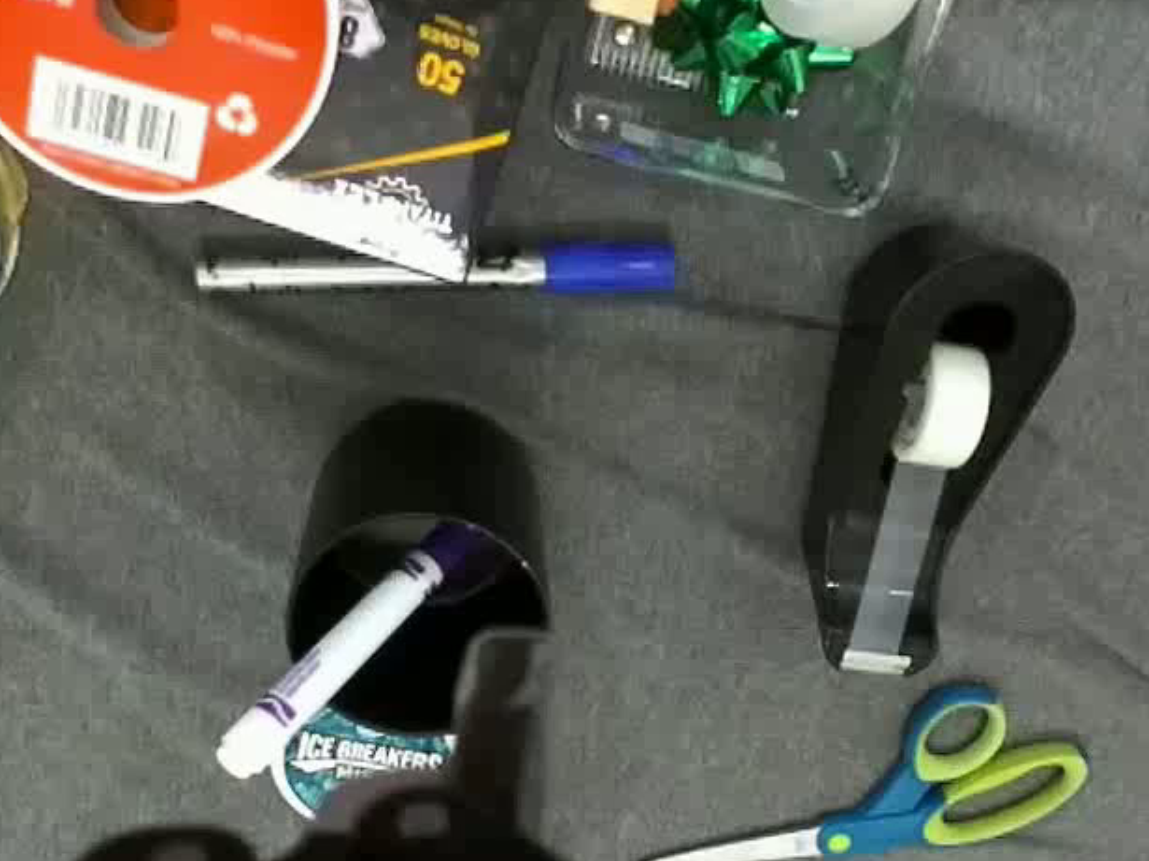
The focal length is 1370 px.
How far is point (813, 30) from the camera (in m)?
0.412
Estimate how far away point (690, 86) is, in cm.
45.6
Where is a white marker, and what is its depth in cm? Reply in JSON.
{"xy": [255, 742], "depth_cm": 40.4}
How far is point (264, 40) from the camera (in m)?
0.359
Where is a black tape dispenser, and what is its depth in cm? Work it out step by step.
Pixel: (961, 309)
Edge pixels: (839, 667), (983, 245)
Span in pixels = sqrt((983 - 839)^2 + (667 - 245)^2) = 446 px
Real span ≈ 16.0 cm
Depth = focal length * real span / span in pixels = 1370 * 16.0 / 446 = 49.1 cm
